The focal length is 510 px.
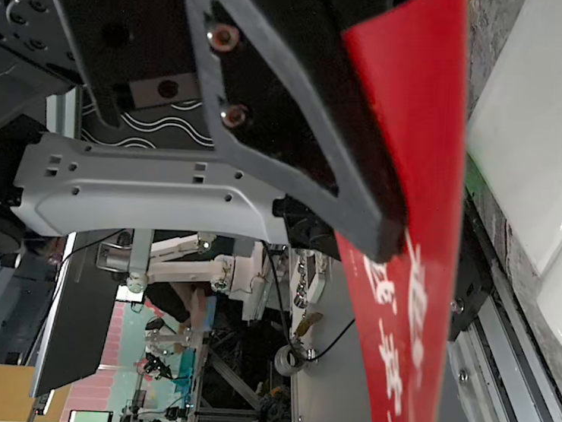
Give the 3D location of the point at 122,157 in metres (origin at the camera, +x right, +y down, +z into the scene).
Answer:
(-0.111, -0.038, 0.429)

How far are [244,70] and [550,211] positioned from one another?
244 mm

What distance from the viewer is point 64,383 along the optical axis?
969 mm

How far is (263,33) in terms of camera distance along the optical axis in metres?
0.102

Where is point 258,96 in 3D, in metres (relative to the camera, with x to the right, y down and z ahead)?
(-0.004, -0.027, 0.134)

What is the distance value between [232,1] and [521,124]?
0.999 feet

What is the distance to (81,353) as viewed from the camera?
99.8 centimetres

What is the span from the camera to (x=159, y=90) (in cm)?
15.7

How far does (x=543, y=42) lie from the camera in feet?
1.100

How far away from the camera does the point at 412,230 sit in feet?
0.282

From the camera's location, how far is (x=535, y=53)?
1.121 ft

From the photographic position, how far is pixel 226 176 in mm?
413

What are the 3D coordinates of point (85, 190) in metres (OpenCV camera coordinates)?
(-0.132, -0.014, 0.419)

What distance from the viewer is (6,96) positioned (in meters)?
0.309
